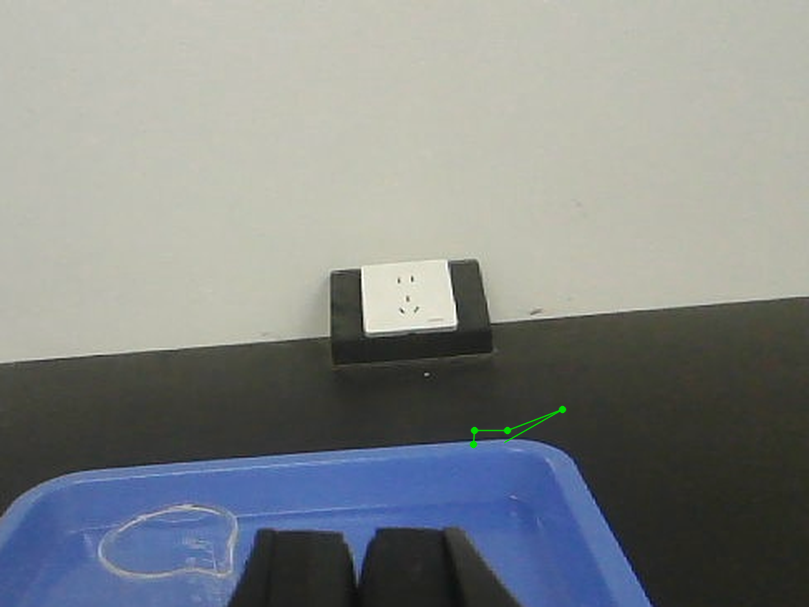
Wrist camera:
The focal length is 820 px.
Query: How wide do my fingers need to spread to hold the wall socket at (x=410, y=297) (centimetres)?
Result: 8.6 cm
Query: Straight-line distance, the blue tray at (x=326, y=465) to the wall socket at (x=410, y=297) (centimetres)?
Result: 30.6 cm
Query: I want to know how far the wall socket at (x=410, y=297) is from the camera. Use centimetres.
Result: 77.0 cm
